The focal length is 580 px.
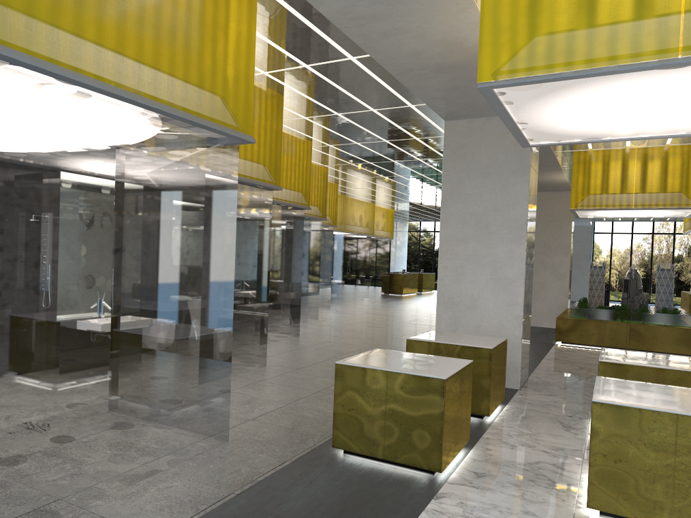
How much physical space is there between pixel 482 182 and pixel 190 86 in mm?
7872

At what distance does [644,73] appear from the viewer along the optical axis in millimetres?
5931

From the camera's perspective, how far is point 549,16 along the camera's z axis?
5927mm

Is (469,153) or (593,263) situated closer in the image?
(469,153)

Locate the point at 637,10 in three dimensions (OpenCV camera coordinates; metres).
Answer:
(2.39, -2.10, 5.69)

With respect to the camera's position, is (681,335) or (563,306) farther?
(563,306)

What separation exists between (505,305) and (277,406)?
17.8 feet

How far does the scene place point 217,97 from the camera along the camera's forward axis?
6638 mm

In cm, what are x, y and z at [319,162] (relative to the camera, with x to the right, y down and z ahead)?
(-96, -353, 2174)

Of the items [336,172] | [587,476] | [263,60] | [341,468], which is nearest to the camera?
[341,468]

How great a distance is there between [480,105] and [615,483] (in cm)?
744

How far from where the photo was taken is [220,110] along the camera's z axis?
6.71 m

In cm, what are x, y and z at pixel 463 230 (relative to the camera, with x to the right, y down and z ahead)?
(232, -57, 1285)

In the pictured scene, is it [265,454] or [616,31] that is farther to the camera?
[265,454]

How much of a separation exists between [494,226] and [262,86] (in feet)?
17.8

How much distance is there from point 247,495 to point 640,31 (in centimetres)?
547

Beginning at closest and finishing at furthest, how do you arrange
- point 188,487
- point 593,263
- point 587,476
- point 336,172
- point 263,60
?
point 188,487, point 587,476, point 263,60, point 593,263, point 336,172

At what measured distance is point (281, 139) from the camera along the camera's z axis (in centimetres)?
1269

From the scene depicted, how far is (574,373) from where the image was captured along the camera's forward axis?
14.9m

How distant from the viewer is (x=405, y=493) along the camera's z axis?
6344 millimetres

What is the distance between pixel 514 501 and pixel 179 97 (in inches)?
214

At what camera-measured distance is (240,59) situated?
7.08 meters

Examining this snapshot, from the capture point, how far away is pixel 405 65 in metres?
9.29
